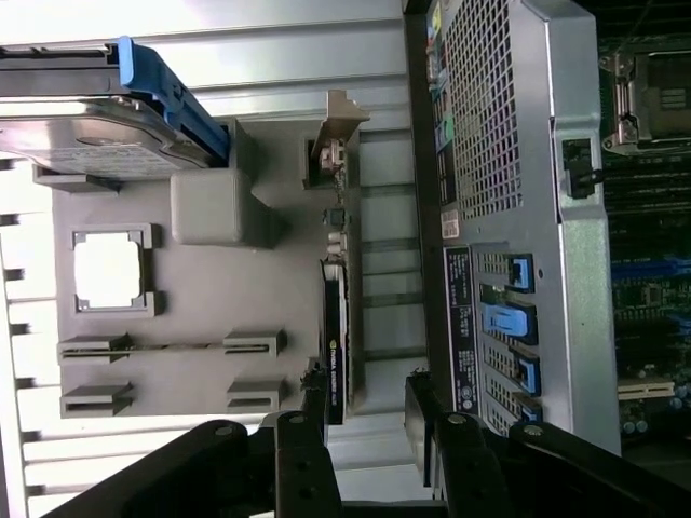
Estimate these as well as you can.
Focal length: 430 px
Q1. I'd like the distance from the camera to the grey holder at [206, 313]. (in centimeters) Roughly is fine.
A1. Roughly 30 cm.

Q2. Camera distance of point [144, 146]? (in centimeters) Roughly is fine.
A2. Roughly 20 cm.

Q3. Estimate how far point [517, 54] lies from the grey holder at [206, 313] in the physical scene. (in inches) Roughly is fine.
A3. Roughly 10 in.

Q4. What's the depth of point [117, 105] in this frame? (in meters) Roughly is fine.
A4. Roughly 0.16 m.

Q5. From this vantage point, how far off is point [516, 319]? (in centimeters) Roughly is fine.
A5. Roughly 17 cm.

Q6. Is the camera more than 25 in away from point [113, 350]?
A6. No.

